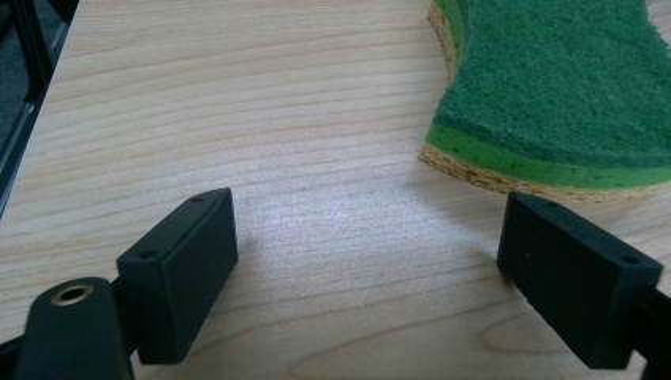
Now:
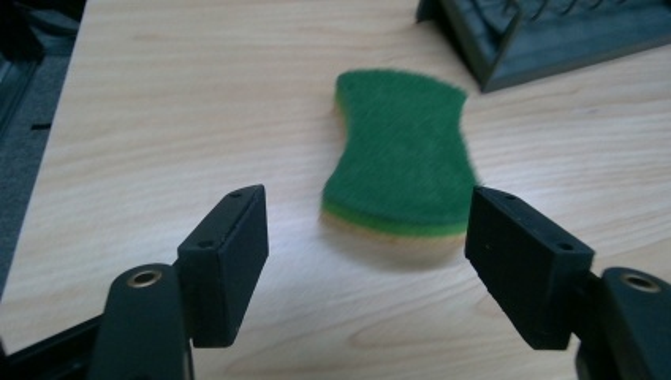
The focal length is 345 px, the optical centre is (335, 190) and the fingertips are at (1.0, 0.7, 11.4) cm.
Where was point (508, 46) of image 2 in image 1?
out of view
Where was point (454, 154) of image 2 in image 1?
[649, 56]
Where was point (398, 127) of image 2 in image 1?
[549, 19]
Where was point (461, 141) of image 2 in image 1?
[656, 39]
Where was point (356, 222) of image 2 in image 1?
[482, 162]
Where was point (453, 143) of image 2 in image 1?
[643, 41]
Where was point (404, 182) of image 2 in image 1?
[572, 97]
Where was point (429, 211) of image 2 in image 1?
[619, 142]
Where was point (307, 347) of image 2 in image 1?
[413, 345]
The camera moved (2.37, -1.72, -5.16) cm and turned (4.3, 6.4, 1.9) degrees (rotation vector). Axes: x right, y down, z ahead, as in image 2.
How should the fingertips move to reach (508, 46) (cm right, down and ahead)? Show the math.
Same point in image 1: out of view, so can't triangulate
Depth by eye ≈ 22.4 cm
Right of the camera ≈ 11.4 cm
Down from the camera ≈ -9.5 cm
From the fingertips = (right, down, depth) − fingertips = (11.4, -9.5, 22.4) − (1.0, 0.7, 11.4) = (10.4, -10.2, 11.0) cm
Between the fingers? no
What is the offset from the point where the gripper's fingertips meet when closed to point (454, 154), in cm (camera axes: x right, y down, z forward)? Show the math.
Same point in image 1: (649, 56)
Lens distortion: small
Corrected for the turn = (649, 56) rotated by (-4.3, -6.4, -1.9) degrees = (575, 86)
Shift in x = 575 − 454 = 121 px
Pixels from centre = 575 − 335 = 240 px
Depth = (focal length × move right − pixels from centre × move ahead) / shift = (345 × 2.37 − 240 × (-5.16)) / 121 = (817.65 − (-1238.4)) / 121 = 2056.05 / 121 = 17.0 cm
Right of the camera = (x − centre x) × depth / focal length = (454 − 335) × 17.0 / 345 = 5.9 cm
Down from the camera = (y − centre y) × depth / focal length = (154 − 190) × 17.0 / 345 = -1.8 cm
From the fingertips = (right, down, depth) − fingertips = (5.9, -1.8, 17.0) − (1.0, 0.7, 11.4) = (4.9, -2.5, 5.6) cm
Between the fingers? no
